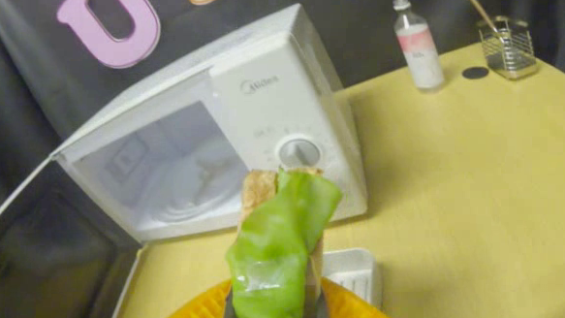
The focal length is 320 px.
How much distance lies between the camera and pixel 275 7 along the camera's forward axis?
57.2 cm

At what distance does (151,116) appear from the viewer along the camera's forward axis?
1.079 feet

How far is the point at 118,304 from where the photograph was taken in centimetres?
38.5

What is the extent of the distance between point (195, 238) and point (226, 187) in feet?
0.356

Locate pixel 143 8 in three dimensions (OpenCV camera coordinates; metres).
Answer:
(-0.320, -0.397, 0.594)

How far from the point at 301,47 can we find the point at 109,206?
1.338 feet

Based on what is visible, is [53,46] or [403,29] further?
[53,46]

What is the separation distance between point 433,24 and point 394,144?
353mm

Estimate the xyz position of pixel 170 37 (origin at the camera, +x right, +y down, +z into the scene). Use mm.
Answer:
(-260, -320, 640)

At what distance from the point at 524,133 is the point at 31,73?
4.192 feet

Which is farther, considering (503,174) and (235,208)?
(235,208)

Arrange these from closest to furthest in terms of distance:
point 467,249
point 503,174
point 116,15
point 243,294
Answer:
point 243,294 < point 467,249 < point 503,174 < point 116,15

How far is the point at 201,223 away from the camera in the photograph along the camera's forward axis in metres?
0.453

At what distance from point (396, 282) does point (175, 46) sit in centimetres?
68.5

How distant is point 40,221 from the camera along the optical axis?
32.4 cm

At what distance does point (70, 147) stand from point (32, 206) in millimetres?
116

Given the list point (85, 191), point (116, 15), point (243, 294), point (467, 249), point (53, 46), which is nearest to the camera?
point (243, 294)

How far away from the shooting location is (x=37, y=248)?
30.3cm

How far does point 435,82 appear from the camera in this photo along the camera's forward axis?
486 millimetres

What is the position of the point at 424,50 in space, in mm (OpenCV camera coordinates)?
(239, -202, 453)

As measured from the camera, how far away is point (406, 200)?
0.351m

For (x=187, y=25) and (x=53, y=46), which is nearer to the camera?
(x=187, y=25)

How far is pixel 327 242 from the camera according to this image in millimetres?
355
